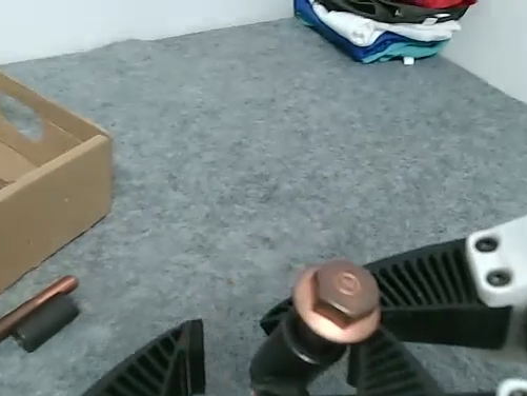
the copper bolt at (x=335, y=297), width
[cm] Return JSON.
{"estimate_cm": 1.9}
